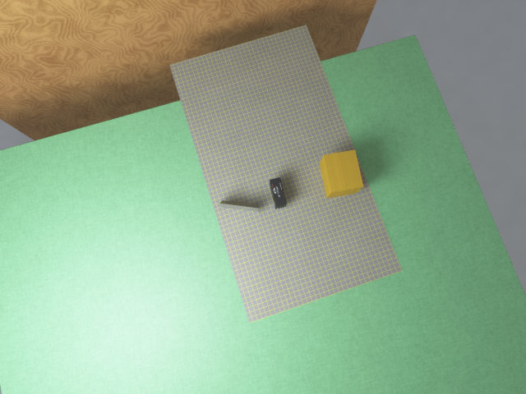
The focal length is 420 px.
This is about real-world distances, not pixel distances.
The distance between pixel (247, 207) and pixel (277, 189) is 7.9 cm.
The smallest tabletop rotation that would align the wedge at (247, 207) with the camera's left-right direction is 7°.
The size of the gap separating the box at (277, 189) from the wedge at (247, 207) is 3.4 cm.
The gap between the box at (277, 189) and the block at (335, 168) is 9.9 cm.
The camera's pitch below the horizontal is 78°.
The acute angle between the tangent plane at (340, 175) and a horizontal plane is 0°.
